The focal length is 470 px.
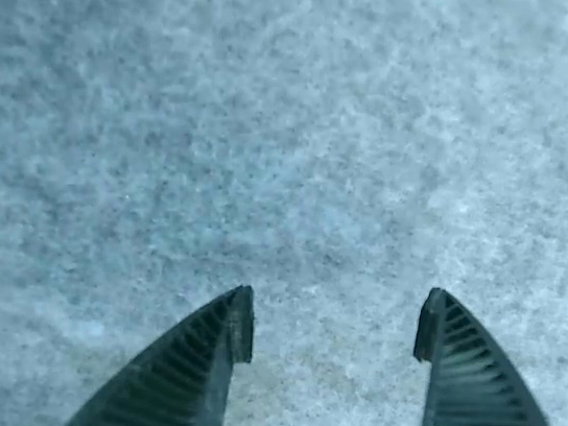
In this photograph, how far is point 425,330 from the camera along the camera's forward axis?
10.9cm

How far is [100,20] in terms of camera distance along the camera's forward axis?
118 millimetres

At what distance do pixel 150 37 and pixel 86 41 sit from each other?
16mm

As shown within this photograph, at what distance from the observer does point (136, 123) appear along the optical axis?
0.399ft

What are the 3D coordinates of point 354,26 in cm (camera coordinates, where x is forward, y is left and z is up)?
(12.2, -1.8, 4.8)

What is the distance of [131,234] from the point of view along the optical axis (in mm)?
125

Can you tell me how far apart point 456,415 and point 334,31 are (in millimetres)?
93

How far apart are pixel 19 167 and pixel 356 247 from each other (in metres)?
0.090

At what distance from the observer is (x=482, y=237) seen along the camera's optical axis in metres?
0.131

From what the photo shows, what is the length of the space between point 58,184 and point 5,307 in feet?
0.117

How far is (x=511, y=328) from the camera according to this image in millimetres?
135

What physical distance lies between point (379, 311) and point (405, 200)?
0.032 m

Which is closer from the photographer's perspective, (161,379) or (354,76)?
(161,379)

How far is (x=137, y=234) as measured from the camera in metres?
0.125

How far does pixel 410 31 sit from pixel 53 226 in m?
0.106

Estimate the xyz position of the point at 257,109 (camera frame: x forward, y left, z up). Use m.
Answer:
(0.123, 0.007, 0.027)

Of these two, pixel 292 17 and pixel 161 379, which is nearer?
pixel 161 379

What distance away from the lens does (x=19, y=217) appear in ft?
0.401

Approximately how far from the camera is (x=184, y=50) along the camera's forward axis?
12.0 centimetres

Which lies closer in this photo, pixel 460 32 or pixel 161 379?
pixel 161 379

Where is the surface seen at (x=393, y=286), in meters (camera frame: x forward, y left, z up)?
(0.131, -0.030, -0.021)
